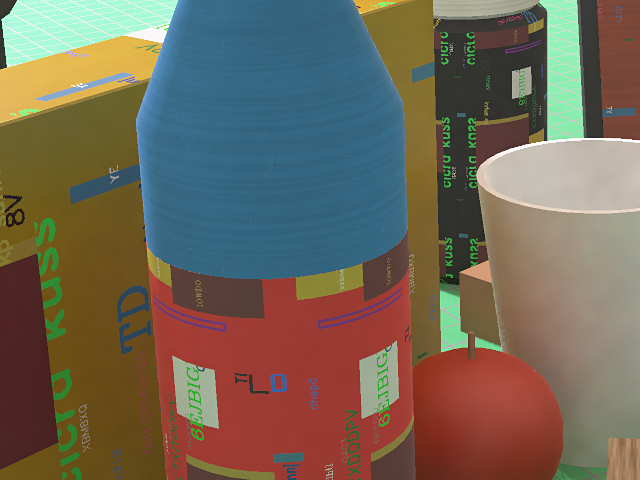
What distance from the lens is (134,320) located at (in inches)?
22.61

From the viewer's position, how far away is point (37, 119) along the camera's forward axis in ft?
1.73

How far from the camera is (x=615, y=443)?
57.4 cm

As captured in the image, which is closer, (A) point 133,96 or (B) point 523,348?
(A) point 133,96

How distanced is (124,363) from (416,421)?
0.359 ft

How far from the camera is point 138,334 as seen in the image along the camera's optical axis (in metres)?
0.58

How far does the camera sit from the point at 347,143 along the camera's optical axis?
464 millimetres

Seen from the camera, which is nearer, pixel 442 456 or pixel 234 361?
pixel 234 361

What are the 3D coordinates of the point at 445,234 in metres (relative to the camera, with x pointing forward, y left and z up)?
(0.841, -0.061, 0.003)

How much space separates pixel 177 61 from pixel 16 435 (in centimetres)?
14.5

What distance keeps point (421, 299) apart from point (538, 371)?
2.20 inches

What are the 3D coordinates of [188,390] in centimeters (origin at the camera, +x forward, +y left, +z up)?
(49.5, 3.7, -4.3)

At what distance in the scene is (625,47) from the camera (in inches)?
36.63

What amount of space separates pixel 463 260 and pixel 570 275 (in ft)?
0.68

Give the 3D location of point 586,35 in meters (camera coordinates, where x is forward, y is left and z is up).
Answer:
(0.929, -0.142, 0.109)

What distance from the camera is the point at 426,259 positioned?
2.248 feet

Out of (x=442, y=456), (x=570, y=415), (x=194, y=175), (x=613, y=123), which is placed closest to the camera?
(x=194, y=175)

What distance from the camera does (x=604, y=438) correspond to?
0.67 meters

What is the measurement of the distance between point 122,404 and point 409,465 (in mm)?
110

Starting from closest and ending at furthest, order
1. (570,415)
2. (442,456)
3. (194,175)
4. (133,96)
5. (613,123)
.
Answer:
(194,175) < (133,96) < (442,456) < (570,415) < (613,123)

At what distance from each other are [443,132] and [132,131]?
11.49 inches

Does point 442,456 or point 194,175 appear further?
point 442,456

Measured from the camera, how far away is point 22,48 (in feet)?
4.40
